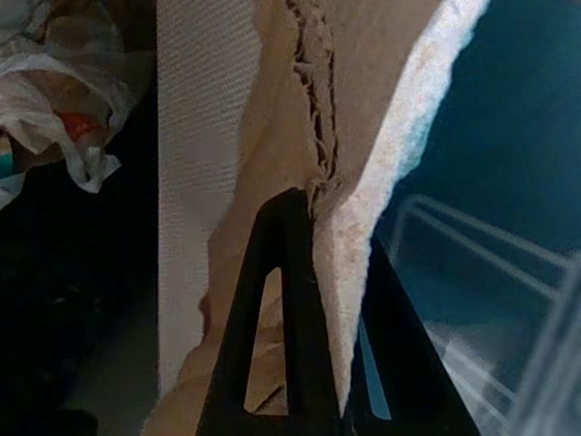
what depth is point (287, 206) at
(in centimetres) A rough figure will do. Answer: approximately 12 cm
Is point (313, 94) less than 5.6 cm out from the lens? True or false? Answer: false
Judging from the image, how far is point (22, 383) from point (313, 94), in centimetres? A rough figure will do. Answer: approximately 23 cm
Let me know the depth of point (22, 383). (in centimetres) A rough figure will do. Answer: approximately 28 cm
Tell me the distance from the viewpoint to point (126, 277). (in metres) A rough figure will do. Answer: approximately 0.36 m
